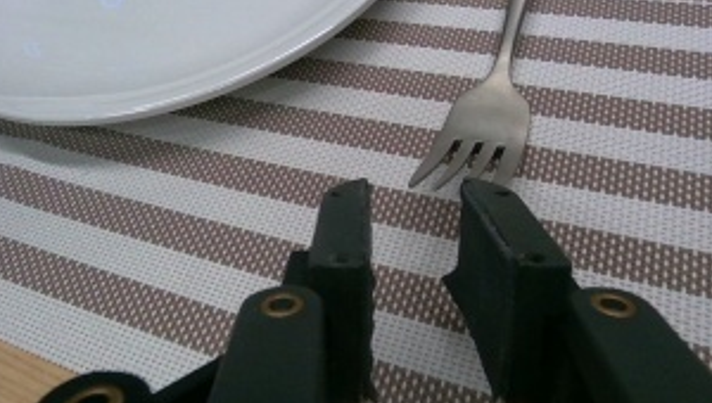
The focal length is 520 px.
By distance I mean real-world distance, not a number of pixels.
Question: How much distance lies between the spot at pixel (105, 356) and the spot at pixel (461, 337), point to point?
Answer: 88 mm

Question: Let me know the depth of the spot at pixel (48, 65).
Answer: 192 mm

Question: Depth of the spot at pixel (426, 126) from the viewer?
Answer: 152 mm

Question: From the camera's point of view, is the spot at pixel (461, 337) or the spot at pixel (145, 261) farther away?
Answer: the spot at pixel (145, 261)

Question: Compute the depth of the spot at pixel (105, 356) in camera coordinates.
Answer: 131 mm

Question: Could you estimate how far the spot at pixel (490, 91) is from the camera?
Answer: 151 mm

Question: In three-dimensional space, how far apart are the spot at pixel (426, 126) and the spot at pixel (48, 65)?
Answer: 143 mm

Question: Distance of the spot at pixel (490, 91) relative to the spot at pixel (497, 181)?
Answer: 32 mm

